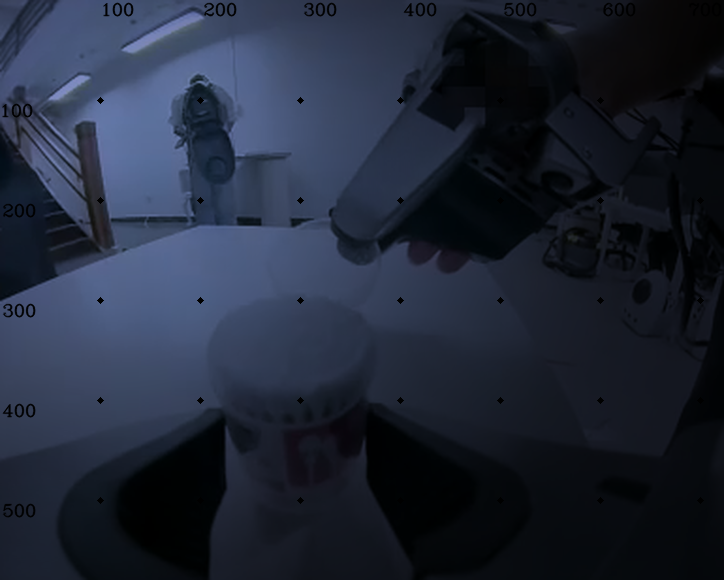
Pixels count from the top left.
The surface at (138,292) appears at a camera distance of 27.0 centimeters.
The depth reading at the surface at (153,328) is 21.2 centimeters.
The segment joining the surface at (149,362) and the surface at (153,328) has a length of 5.4 centimeters.
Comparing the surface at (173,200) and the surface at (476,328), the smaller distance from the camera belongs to the surface at (476,328).
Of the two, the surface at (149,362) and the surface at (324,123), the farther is the surface at (324,123).
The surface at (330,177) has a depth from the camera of 269.7 centimeters.
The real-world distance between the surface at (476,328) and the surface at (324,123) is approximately 278.7 centimeters.
